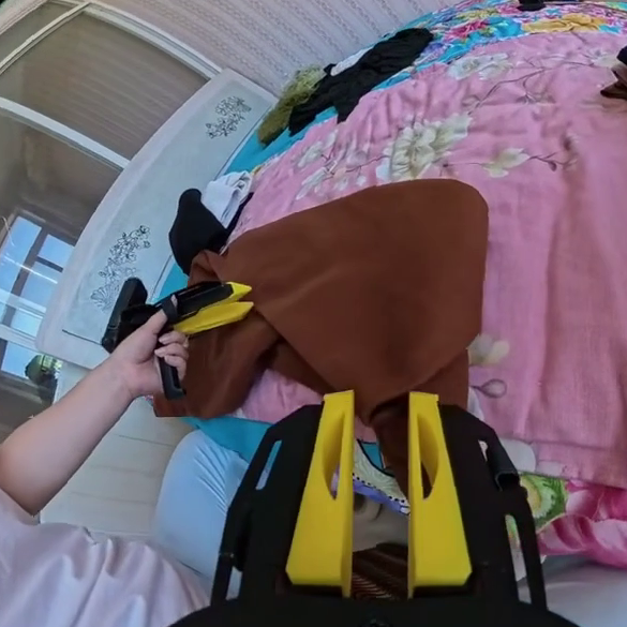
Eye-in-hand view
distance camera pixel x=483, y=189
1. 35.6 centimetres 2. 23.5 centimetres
2
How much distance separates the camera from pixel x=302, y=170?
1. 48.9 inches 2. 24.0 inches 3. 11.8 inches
2
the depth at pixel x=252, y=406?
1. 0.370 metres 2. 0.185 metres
1
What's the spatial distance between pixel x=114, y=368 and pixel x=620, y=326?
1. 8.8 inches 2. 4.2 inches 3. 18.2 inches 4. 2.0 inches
3
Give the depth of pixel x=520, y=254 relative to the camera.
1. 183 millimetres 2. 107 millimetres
1
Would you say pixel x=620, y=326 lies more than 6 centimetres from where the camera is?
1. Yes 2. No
1
